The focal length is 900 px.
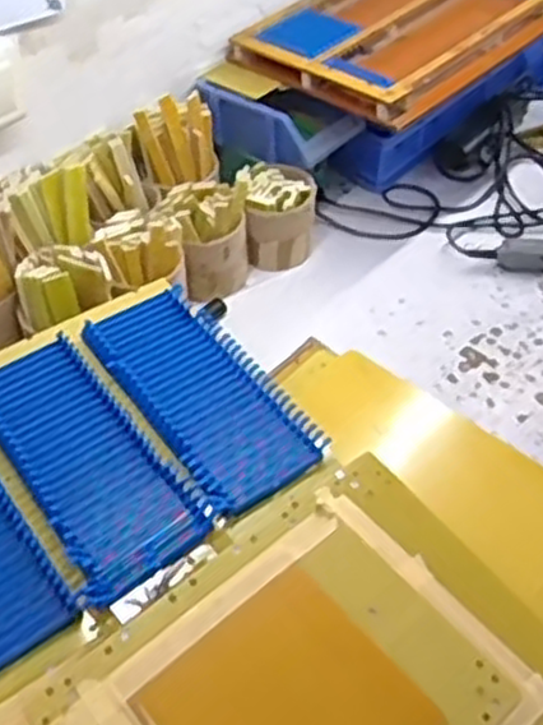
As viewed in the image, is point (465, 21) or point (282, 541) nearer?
point (282, 541)

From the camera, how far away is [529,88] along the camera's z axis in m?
1.365

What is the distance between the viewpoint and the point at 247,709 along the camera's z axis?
1.939 ft

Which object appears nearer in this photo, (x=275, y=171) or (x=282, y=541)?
(x=282, y=541)

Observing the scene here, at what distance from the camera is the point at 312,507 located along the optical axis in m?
0.688

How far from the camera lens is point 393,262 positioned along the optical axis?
3.600ft

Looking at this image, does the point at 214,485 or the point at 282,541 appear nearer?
the point at 282,541

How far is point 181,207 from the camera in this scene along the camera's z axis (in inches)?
40.31

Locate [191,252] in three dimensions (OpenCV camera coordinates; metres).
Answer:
(-0.092, -0.128, 1.024)

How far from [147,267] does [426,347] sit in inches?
12.73

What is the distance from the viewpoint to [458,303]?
42.51 inches

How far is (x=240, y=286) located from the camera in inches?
43.09

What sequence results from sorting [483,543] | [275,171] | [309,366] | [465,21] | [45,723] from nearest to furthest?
[45,723]
[483,543]
[309,366]
[275,171]
[465,21]

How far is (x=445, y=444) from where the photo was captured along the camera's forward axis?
2.821 feet

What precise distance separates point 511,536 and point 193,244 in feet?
1.489

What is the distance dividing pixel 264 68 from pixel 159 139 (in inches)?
6.79

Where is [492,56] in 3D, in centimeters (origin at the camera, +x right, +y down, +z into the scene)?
(27.1, -37.6, 109.2)

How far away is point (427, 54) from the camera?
128.2cm

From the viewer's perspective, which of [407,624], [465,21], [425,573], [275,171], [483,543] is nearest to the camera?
[407,624]

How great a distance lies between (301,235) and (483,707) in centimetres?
63.9

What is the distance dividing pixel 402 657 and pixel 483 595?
11.6 cm

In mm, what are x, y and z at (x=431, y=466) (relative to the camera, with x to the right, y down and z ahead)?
(147, 93, 861)

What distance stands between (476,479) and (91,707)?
1.362ft
